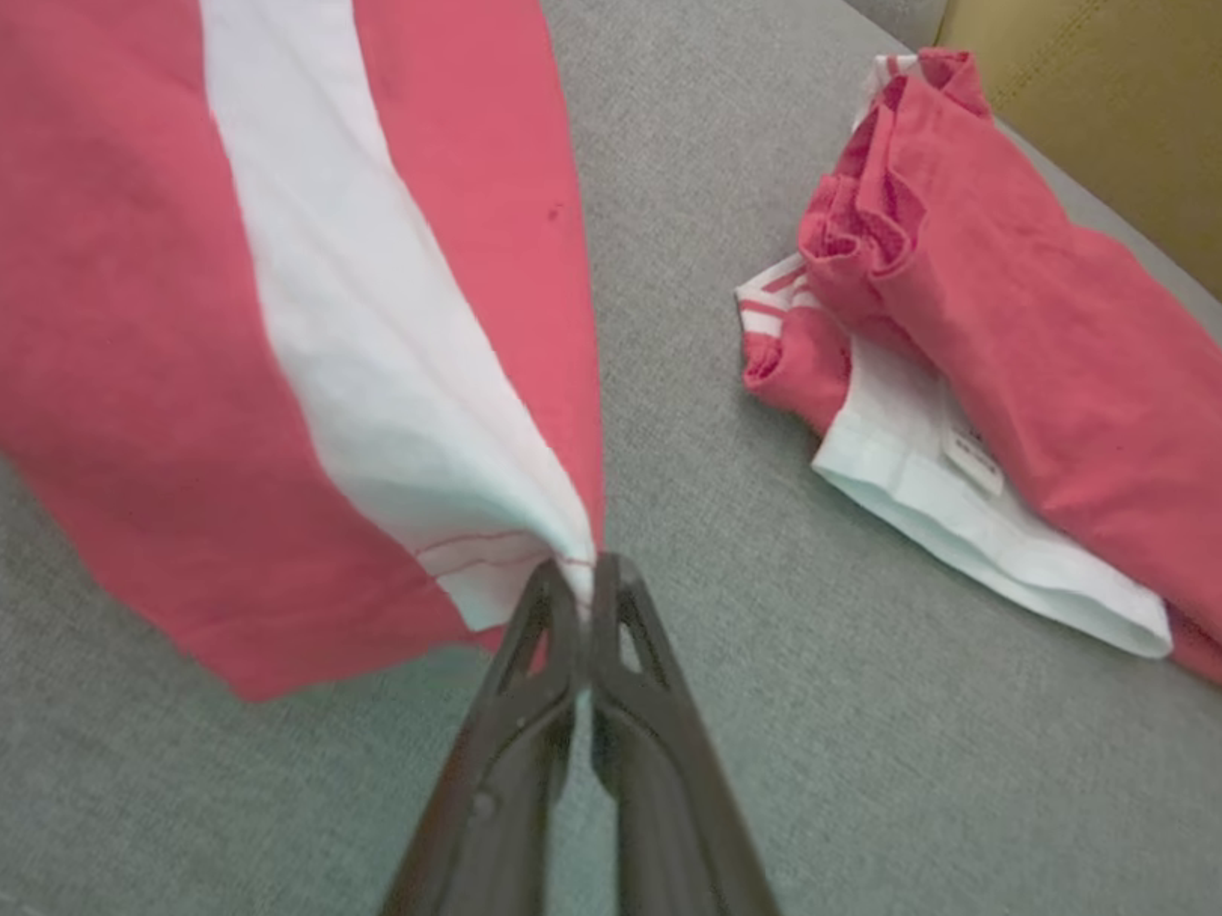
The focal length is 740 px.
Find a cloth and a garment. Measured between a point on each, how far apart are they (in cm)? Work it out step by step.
Cloth: at (1132, 431), depth: about 22.3 cm
Garment: at (904, 457), depth: about 19.8 cm
Difference in the image plane: about 8.3 cm
Depth difference = 22.3 - 19.8 = 2.5 cm
Distance = sqrt(difference in the image plane^2 + depth difference^2) = sqrt(8.3^2 + 2.5^2) = 8.7 cm
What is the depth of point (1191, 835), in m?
0.21
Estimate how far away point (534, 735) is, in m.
0.07
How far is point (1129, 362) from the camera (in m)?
0.23
